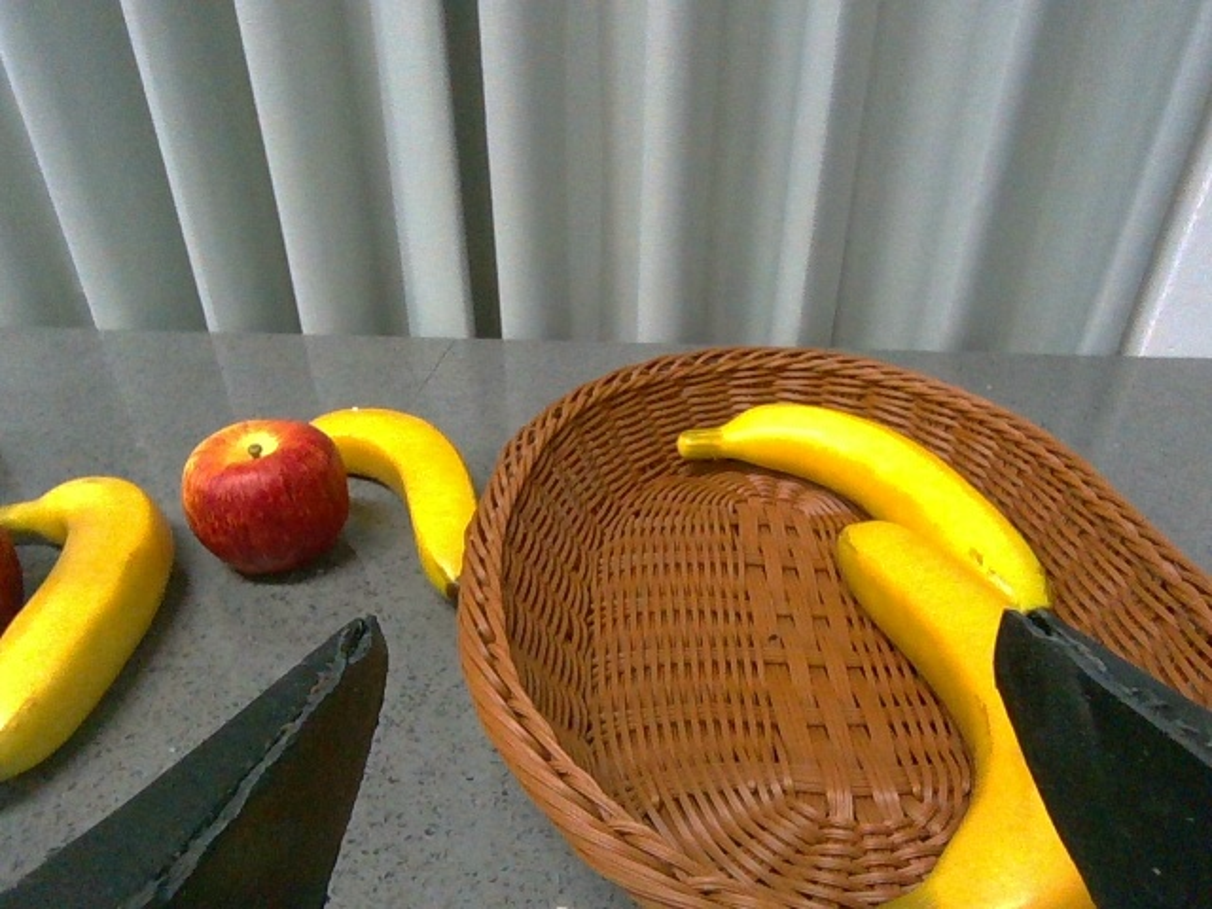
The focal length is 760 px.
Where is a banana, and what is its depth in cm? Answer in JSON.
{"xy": [894, 478], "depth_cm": 34.9}
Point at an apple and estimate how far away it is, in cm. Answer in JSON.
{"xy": [262, 481], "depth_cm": 32.7}
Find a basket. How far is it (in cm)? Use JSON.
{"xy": [684, 682], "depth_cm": 28.4}
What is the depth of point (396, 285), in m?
0.663
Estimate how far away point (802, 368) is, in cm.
41.3
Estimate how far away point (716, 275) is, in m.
0.644
